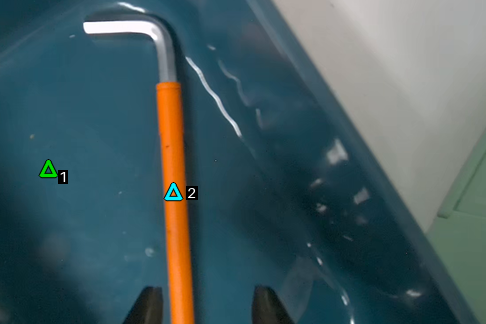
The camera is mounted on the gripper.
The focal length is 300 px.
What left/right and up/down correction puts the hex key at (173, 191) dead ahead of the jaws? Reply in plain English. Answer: Just 0.5 inches left and 0.2 inches up.
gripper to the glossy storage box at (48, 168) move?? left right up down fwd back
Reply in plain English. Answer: Head 2.8 inches left, 0.5 inches up and 2.2 inches forward.
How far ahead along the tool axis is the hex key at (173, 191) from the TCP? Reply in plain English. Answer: I'd say 1.9 inches.
